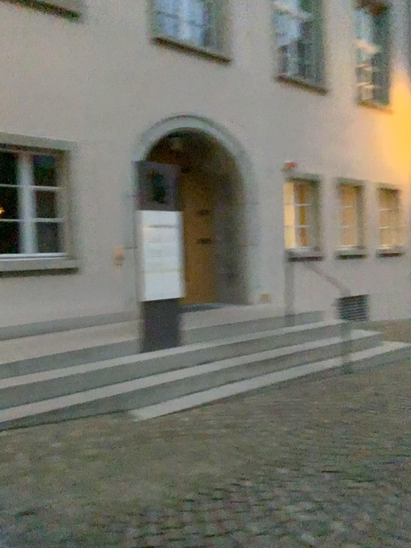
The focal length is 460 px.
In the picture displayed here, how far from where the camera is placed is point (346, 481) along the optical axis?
113 inches

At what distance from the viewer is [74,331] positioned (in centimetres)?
463

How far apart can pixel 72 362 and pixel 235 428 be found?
5.51 feet

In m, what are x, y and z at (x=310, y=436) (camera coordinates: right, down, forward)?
(0.82, 1.31, 3.56)

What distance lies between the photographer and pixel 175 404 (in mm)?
4117

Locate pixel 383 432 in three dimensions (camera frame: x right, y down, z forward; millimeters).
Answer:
(1447, 1332, 3709)

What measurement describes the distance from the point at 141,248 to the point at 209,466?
2439 mm

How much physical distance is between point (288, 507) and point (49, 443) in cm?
168

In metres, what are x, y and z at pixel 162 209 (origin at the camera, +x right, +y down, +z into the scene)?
(-0.45, -0.63, 4.95)

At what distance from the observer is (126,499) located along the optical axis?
8.36 feet

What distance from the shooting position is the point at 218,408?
13.5ft

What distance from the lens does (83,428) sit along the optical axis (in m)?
3.49

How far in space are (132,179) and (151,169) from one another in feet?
0.78

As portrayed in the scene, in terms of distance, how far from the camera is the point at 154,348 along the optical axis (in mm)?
4898

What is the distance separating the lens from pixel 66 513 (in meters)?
2.36

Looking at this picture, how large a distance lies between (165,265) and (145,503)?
2.81 m

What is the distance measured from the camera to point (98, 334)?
466cm

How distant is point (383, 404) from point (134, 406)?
2349mm
